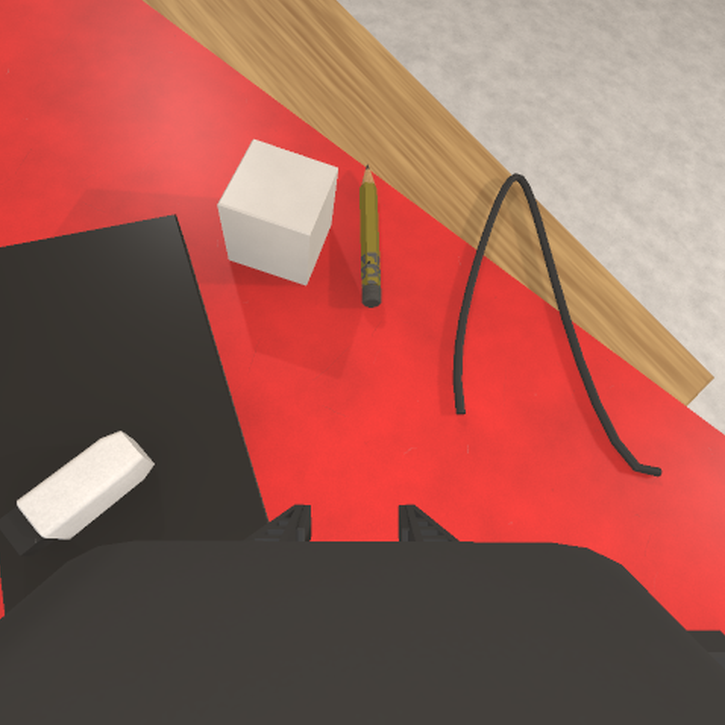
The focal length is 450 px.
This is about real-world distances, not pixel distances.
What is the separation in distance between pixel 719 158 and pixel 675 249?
48.8 cm

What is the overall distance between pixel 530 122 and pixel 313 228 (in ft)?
5.120

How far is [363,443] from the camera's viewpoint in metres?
0.207

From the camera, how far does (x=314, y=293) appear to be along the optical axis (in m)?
0.234

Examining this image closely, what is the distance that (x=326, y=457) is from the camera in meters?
0.202

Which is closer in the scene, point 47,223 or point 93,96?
point 47,223

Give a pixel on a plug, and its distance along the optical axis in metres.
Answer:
[76, 493], 0.143 metres

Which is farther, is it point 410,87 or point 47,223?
point 410,87

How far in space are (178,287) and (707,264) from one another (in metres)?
1.613

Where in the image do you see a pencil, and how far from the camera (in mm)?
[369,243], 239 mm

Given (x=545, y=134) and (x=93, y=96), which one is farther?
(x=545, y=134)

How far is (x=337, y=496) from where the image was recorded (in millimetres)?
197

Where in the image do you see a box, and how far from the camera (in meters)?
(97,373), 0.178 meters

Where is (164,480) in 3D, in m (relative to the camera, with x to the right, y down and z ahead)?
(-0.074, 0.044, 0.167)

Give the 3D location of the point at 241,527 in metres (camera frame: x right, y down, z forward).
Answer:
(-0.044, 0.061, 0.164)

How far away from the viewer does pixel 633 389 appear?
0.241m

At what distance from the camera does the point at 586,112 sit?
153.0 centimetres

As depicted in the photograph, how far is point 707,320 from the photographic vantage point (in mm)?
1265

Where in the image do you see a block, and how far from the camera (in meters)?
[278,211], 0.198 meters

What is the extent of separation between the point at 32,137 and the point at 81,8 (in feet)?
0.358

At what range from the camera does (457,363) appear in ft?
0.741
